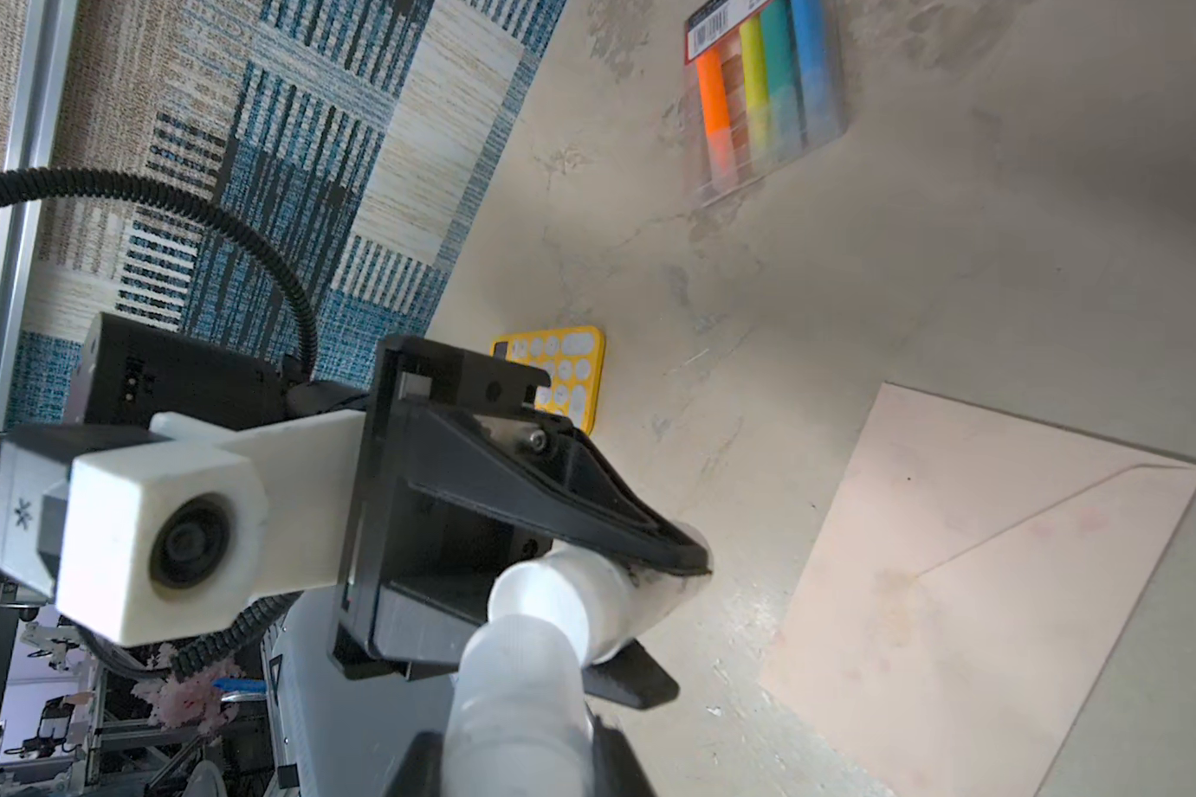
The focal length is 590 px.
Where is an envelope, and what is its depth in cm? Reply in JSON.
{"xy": [998, 529], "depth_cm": 24.5}
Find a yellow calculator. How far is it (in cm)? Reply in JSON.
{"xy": [565, 352], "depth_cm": 47.5}
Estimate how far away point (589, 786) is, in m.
0.086
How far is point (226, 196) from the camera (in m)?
0.615
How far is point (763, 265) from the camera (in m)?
0.355
